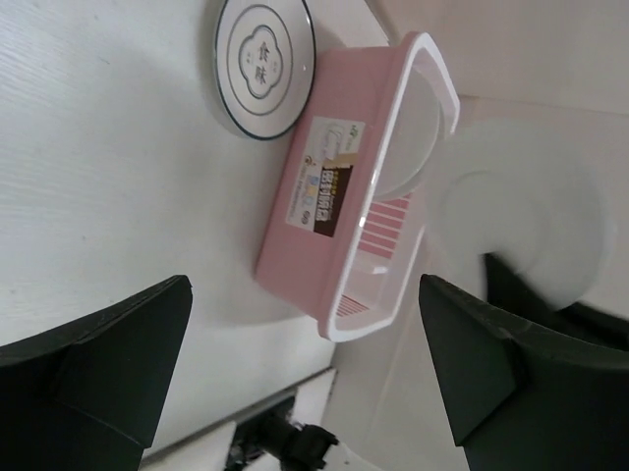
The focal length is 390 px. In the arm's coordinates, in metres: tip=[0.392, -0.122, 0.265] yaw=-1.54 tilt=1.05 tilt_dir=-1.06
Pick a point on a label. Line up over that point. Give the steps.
Label: pixel (332, 144)
Spot straight below the gripper: (13, 177)
Gap right in the picture ≈ 0.325 m
Gap up in the picture ≈ -0.036 m (measured parallel to the ground, though from here the point appears above the landing spot)
Picture right, in the arm's axes = (cos(yaw), sin(yaw)) = (cos(-1.54), sin(-1.54)) = (0.031, -1.000)
Picture up, in the arm's axes = (-sin(yaw), cos(yaw)) = (1.000, 0.031)
Move = gap right × picture right + gap up × picture up = 0.325 × (0.031, -1.000) + (-0.036) × (1.000, 0.031) = (-0.026, -0.326) m
Goal = tip + move = (0.392, -0.122) + (-0.026, -0.326) = (0.366, -0.448) m
Length of the move = √((-0.026)² + (-0.326)²) = 0.327 m
Lined up already (within 0.02 m)? 0.327 ≥ 0.02, so no
